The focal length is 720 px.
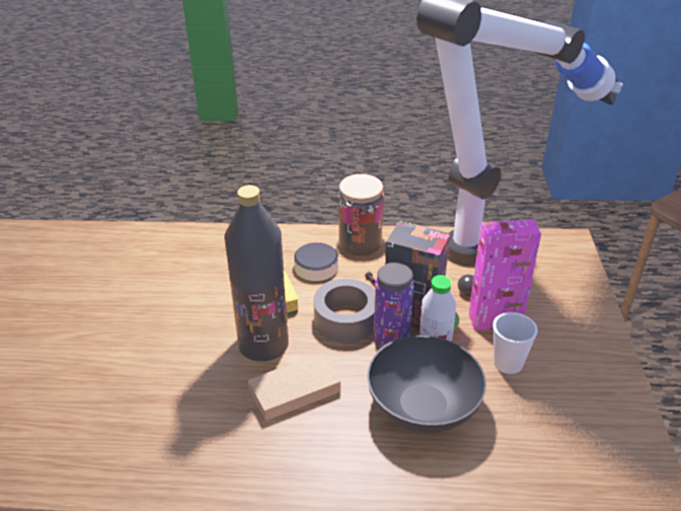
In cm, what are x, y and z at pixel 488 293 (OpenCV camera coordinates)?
(24.6, 6.3, 121.0)

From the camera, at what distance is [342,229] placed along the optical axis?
140.2 cm

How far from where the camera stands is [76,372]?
3.881 feet

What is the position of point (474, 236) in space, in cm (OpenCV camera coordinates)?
(25.3, -3.5, 137.6)

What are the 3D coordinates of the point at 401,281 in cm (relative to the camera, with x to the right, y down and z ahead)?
(9.6, 4.1, 114.0)

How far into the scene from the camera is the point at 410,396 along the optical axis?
1.14 metres

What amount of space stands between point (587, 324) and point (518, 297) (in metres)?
0.15

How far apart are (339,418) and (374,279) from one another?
32.3 cm

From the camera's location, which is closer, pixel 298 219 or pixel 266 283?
pixel 266 283

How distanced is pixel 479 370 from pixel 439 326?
9.5 cm

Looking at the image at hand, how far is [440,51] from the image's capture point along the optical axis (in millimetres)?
1082

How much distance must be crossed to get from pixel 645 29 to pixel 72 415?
2319 mm

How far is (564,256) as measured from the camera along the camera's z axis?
142.1cm

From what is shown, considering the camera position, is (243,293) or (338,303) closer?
(243,293)

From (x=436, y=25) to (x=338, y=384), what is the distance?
55.8 cm

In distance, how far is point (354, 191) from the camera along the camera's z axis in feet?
4.44

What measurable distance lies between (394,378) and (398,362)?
0.090ft

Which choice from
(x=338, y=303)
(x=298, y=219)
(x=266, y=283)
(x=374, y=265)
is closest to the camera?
(x=266, y=283)

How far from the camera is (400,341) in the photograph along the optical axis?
1160 millimetres

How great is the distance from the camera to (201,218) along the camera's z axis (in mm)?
2931

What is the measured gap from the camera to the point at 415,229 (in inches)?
47.13

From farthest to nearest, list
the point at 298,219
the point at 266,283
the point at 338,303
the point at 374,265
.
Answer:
the point at 298,219 → the point at 374,265 → the point at 338,303 → the point at 266,283
